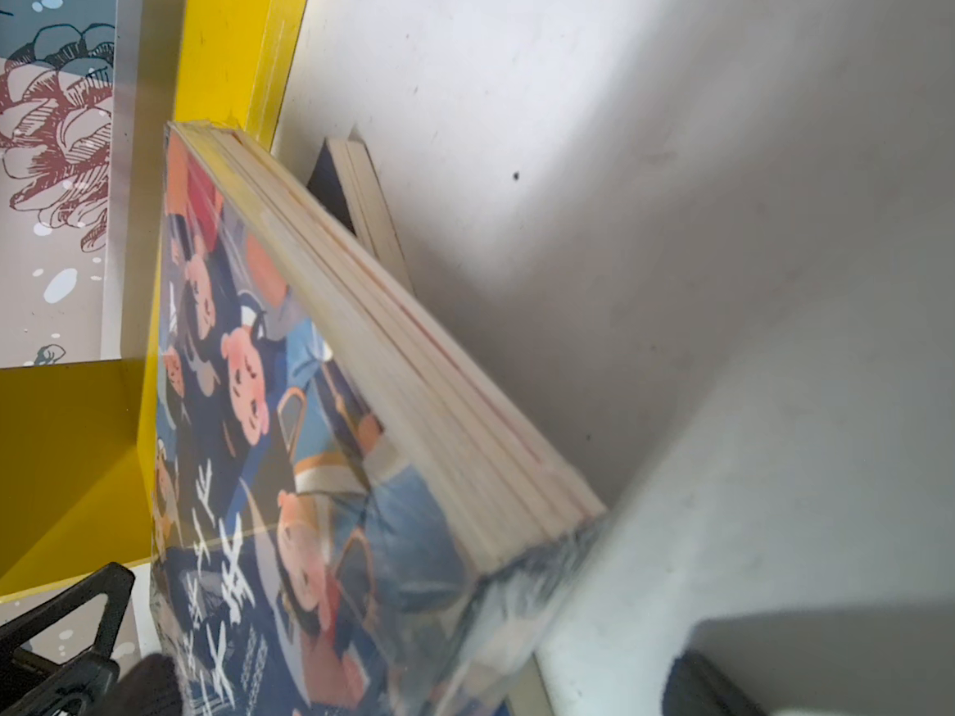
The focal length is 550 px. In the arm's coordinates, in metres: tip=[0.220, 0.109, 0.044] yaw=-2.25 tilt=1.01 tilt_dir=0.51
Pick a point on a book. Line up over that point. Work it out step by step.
Book: pixel (376, 522)
Spot straight below the gripper: (420, 680)
Gap right in the image ≈ -0.002 m
Gap up in the image ≈ 0.028 m
Image right, in the arm's axes = (cos(yaw), sin(yaw)) = (cos(-2.25), sin(-2.25)) = (-0.628, -0.778)
Image up, in the arm's axes = (-sin(yaw), cos(yaw)) = (0.778, -0.628)
Move = gap right × image right + gap up × image up = -0.002 × (-0.628, -0.778) + 0.028 × (0.778, -0.628) = (0.023, -0.016) m
New position = tip + move = (0.220, 0.109) + (0.023, -0.016) = (0.243, 0.093) m
Distance to move = √(0.023² + (-0.016)²) = 0.028 m
Already lined up (within 0.02 m)? 0.028 ≥ 0.02, so no
